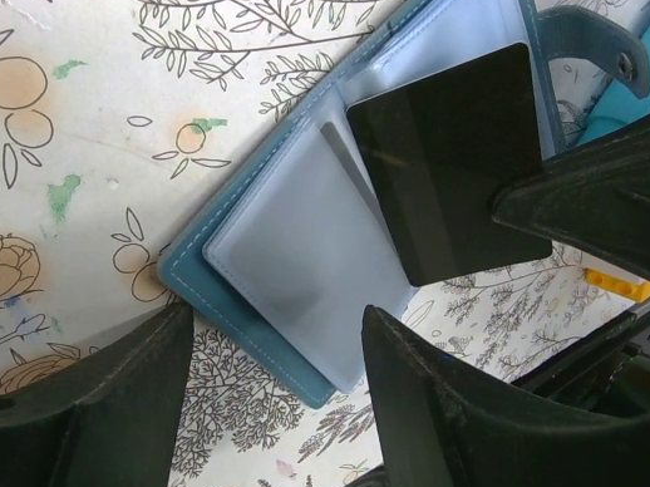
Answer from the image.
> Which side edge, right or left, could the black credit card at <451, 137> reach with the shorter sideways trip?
right
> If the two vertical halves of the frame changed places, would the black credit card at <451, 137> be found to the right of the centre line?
no
